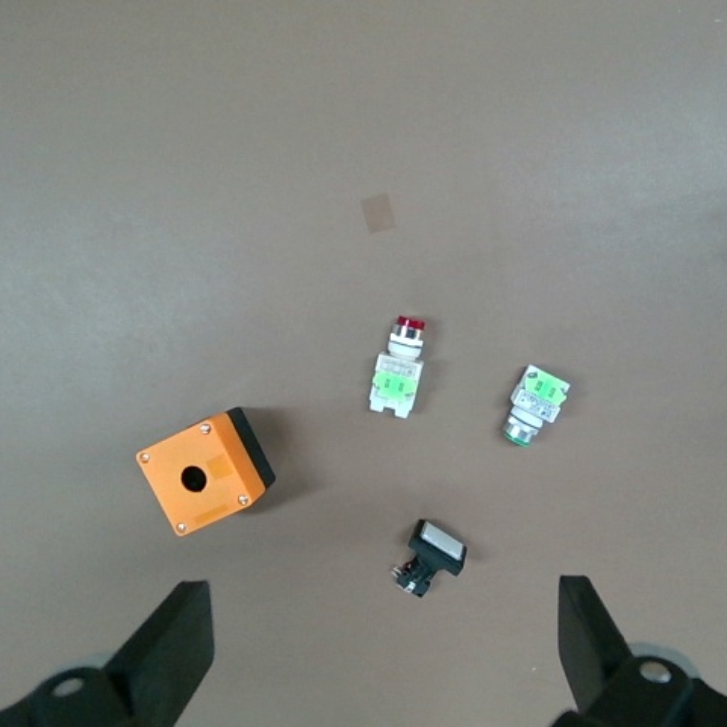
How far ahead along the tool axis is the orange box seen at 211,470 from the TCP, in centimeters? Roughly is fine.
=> 30 cm
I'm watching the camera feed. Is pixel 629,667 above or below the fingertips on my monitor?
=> below
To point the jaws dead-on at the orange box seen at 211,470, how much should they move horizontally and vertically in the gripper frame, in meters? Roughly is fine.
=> 0.16 m left / 0.04 m down
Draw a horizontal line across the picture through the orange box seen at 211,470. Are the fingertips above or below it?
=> below
